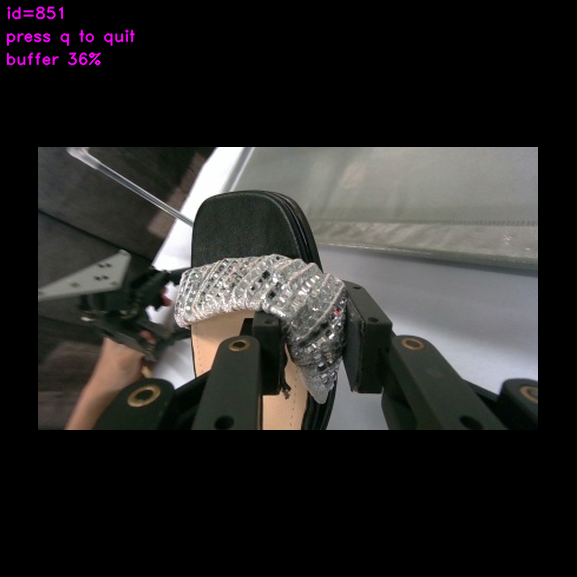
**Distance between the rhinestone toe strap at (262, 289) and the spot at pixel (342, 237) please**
0.167 metres.

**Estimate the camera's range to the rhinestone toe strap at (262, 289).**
0.088 metres.

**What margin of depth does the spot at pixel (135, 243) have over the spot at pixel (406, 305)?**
1.021 metres.

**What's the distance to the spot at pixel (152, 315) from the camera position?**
0.441 metres.

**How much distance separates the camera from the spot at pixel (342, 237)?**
0.237 metres.

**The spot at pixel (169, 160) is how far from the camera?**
1.210 metres.

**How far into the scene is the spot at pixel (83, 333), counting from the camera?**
1.150 metres.

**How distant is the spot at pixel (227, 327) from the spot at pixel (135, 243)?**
1.309 metres.

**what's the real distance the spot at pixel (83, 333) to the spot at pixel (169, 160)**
0.893 metres.

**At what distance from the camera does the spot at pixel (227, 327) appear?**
0.115 metres.

